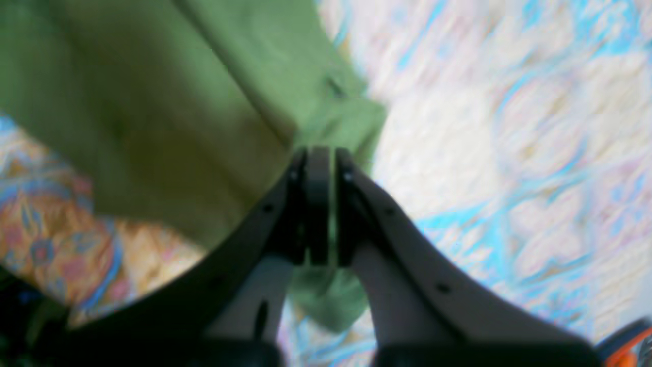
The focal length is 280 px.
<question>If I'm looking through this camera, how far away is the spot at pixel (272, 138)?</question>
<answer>approx. 177 mm</answer>
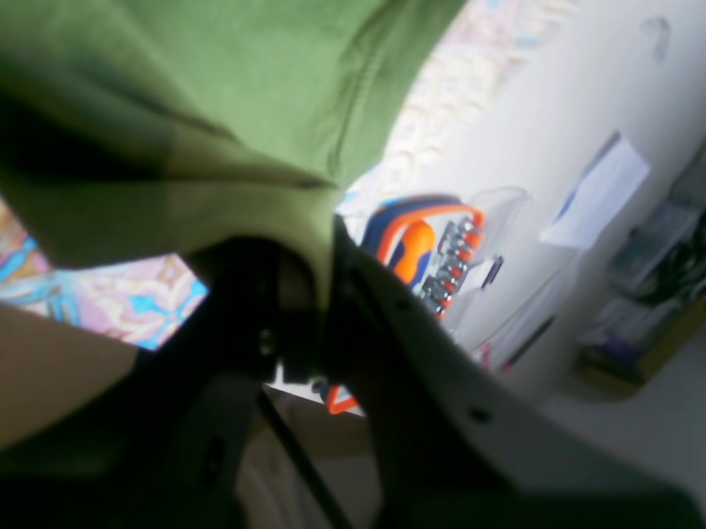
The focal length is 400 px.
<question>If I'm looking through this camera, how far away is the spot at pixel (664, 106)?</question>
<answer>approx. 533 mm</answer>
